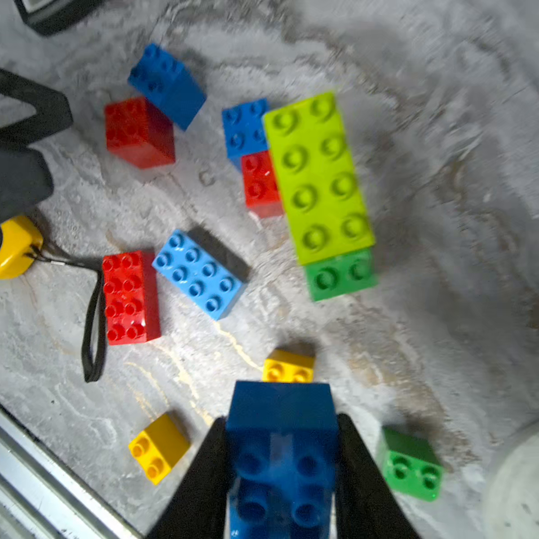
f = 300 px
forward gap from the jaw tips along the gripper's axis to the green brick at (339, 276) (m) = 0.060
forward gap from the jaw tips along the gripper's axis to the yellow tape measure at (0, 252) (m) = 0.152
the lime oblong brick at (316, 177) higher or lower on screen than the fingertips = higher
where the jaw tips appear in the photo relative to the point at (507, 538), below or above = above
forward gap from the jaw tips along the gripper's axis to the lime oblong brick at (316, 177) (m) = 0.065
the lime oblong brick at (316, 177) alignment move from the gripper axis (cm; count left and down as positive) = (-1.3, -6.2)
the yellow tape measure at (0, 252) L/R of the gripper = left
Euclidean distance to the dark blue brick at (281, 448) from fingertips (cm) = 1.3
